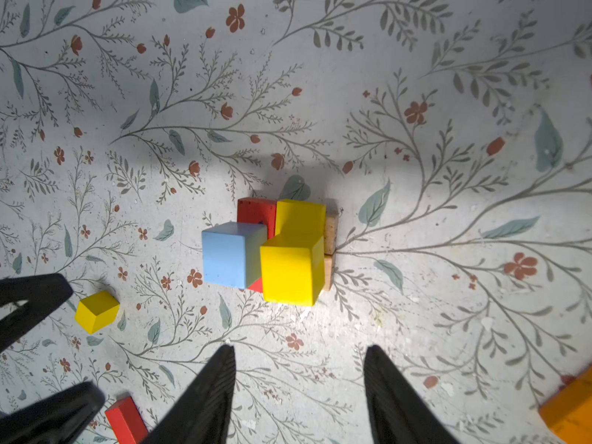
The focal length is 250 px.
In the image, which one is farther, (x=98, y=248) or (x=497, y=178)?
(x=98, y=248)

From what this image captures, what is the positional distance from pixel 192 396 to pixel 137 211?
220mm

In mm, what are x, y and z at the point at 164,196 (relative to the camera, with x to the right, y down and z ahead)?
(-120, -22, 229)

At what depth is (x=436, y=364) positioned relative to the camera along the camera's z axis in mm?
172

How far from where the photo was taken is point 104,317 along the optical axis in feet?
0.87

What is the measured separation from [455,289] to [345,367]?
99mm

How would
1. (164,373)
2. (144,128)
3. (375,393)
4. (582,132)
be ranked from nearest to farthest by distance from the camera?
(375,393), (582,132), (144,128), (164,373)

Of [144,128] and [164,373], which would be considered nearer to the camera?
[144,128]

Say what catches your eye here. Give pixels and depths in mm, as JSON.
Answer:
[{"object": "light-blue cube", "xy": [228, 254], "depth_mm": 143}, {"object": "yellow cube", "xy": [289, 269], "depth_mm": 131}]

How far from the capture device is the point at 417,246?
164mm

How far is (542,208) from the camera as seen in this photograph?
0.454ft

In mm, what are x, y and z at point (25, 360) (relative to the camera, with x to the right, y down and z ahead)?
(-384, 185, 363)

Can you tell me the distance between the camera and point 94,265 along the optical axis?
0.908 ft

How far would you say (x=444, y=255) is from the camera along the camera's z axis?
0.16 m

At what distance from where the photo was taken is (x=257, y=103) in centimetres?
18.4

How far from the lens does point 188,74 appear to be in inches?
7.85

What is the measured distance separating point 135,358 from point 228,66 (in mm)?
295

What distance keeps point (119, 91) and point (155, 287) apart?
0.17 metres
